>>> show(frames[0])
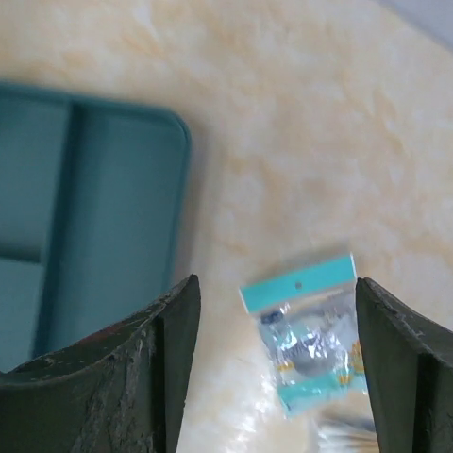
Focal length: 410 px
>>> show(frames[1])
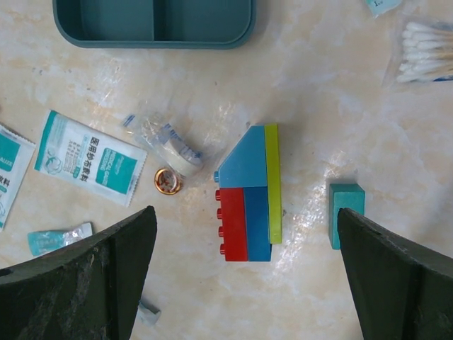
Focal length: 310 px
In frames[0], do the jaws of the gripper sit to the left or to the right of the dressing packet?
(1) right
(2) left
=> 2
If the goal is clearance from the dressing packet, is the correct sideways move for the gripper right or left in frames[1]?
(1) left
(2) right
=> 2
